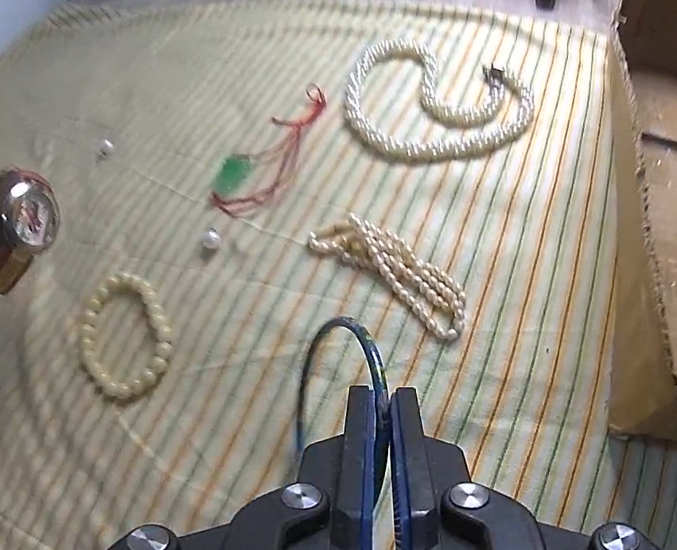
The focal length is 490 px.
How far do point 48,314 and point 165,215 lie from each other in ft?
0.29

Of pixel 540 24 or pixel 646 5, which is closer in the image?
pixel 646 5

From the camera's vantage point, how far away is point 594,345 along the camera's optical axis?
18.4 cm

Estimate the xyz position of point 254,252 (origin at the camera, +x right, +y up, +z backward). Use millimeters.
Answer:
(-41, 11, -234)

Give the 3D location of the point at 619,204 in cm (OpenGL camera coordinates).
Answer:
(13.1, 3.3, -20.2)

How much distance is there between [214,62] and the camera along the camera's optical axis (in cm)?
32.6

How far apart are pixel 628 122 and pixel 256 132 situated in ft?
0.66

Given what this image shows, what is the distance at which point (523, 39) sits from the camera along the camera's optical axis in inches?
11.41

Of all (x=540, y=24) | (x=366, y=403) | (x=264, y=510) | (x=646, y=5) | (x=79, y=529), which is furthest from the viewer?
(x=540, y=24)

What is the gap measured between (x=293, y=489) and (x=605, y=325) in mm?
164

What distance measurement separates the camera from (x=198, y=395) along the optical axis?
203 mm

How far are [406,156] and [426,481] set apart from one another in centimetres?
19.3

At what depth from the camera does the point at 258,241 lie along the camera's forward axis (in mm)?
237

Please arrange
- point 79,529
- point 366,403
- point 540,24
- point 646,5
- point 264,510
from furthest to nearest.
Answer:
point 540,24 → point 646,5 → point 79,529 → point 366,403 → point 264,510

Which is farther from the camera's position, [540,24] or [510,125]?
[540,24]

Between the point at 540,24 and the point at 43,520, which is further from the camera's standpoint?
the point at 540,24

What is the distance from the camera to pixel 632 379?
0.14m

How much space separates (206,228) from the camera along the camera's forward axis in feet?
0.81

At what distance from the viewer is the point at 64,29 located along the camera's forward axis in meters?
0.41

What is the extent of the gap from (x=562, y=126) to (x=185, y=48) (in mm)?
281

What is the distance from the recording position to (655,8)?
0.23 m

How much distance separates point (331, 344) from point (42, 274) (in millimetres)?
181

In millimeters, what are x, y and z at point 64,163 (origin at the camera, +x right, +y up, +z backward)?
(-191, 76, -296)
